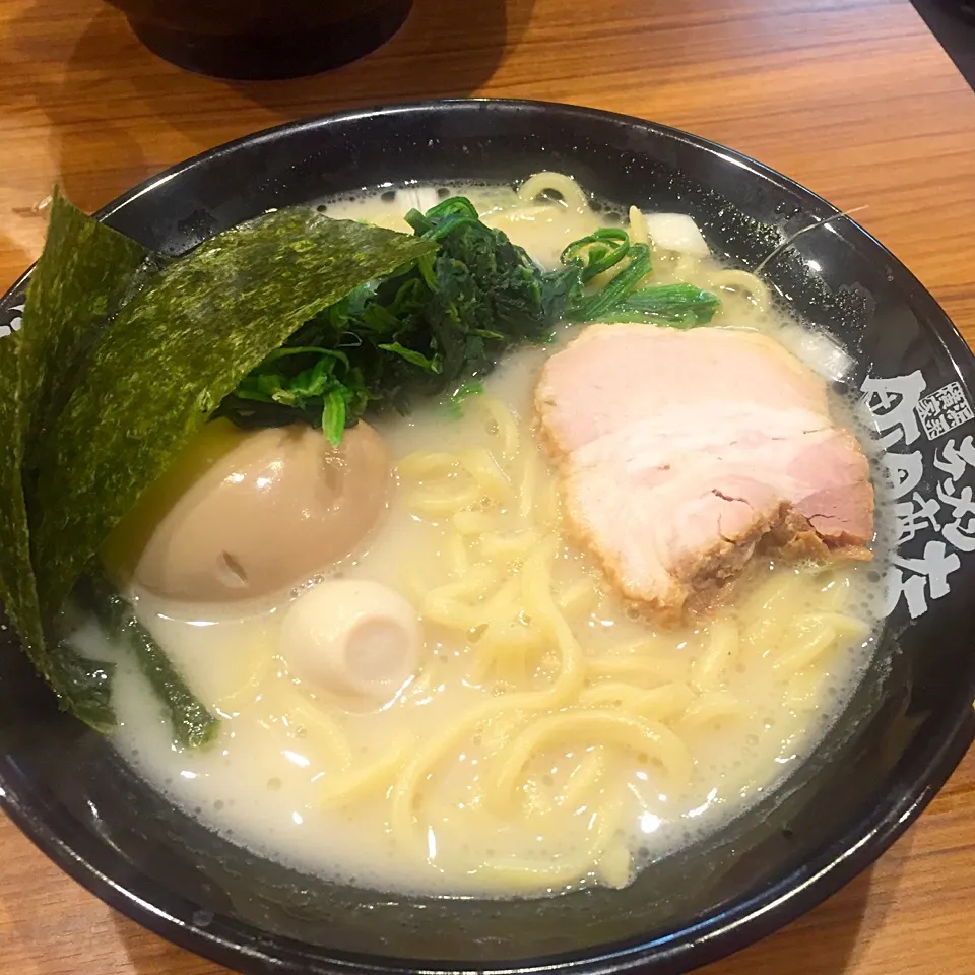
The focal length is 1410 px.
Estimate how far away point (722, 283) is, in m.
0.339
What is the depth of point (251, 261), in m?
0.287
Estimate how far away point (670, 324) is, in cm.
33.4
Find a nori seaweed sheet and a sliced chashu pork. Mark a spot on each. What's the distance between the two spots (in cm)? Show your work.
Nori seaweed sheet: pixel (183, 370), depth ≈ 26.5 cm
Sliced chashu pork: pixel (697, 456), depth ≈ 29.7 cm
Difference in the image plane ≈ 10.3 cm
Depth difference = 29.7 − 26.5 = 3.2 cm
Straight-line distance = √(difference in the image plane² + depth difference²) = √(10.3² + 3.2²) = 10.8 cm
